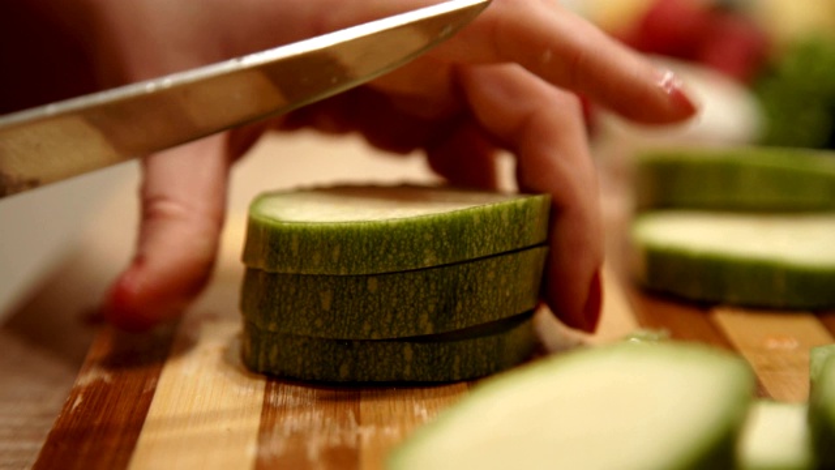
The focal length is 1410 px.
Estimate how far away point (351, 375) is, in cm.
29.5
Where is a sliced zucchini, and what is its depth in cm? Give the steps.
Location: (386, 227)
Edges: (248, 235), (546, 219)
Apparent size = √((546 - 248)² + (235 - 219)²) = 298 px
True size ≈ 6.2 cm
Depth = focal length × true size / apparent size = 1410 × 6.2 / 298 = 29.3 cm
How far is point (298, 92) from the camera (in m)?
0.282
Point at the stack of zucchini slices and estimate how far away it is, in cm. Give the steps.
Location: (392, 282)
Edges: (243, 293), (540, 272)
Apparent size = √((540 - 243)² + (293 - 272)²) = 298 px
True size ≈ 6.2 cm
Depth = focal length × true size / apparent size = 1410 × 6.2 / 298 = 29.3 cm
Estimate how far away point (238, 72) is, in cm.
27.2
